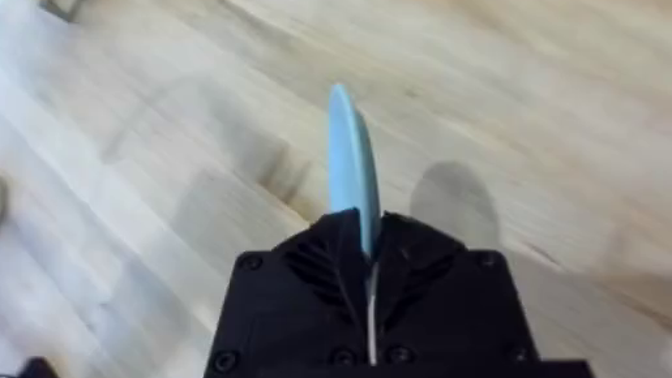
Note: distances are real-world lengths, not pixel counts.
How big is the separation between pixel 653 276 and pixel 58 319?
1.866 feet

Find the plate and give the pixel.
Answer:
(350, 167)

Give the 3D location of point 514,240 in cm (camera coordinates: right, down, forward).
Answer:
(13.7, 4.0, 35.9)

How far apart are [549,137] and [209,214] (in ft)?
1.05

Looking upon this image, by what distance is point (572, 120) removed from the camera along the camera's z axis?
357mm

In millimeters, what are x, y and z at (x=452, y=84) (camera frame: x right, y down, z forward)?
(99, -90, 403)

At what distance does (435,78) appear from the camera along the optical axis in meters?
0.41

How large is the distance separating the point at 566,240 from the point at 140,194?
42.2 centimetres

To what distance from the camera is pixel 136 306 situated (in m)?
0.49

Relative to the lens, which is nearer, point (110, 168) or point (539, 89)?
point (539, 89)

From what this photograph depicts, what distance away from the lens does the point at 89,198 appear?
0.56 meters

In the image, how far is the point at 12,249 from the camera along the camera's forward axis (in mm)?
590

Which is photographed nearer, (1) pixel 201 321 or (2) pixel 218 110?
(1) pixel 201 321

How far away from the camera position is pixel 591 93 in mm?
354

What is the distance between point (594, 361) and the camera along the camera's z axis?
1.058 feet

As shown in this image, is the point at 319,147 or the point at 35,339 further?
the point at 35,339

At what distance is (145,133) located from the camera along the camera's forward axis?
54.0 centimetres

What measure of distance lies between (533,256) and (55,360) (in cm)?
49.4
